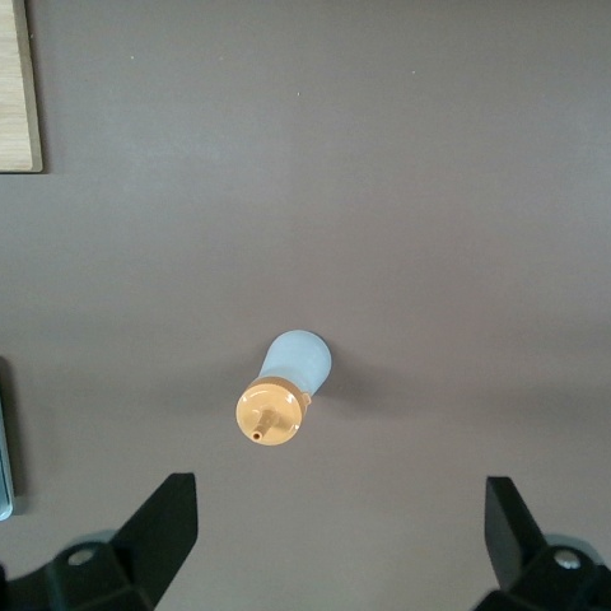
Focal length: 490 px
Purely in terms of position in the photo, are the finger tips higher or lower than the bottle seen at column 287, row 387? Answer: lower
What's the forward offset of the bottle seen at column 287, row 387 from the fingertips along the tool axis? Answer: 227 mm
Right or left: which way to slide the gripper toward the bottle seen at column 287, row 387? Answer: left
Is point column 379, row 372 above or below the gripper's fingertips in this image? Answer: above
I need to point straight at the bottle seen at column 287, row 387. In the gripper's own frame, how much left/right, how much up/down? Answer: left by 59 mm, down by 30 mm
